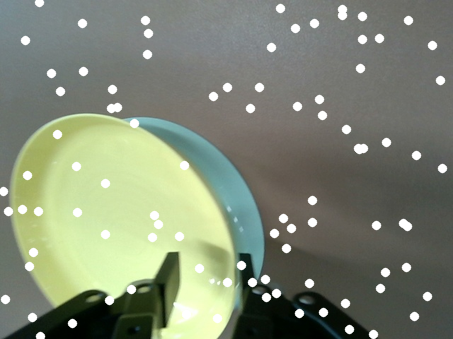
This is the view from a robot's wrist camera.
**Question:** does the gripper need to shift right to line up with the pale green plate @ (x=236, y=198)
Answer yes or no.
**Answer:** yes

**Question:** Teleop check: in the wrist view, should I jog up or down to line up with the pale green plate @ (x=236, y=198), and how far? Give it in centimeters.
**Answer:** up 3.9 cm

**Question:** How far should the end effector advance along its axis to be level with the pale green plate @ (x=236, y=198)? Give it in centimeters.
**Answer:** 2.2 cm

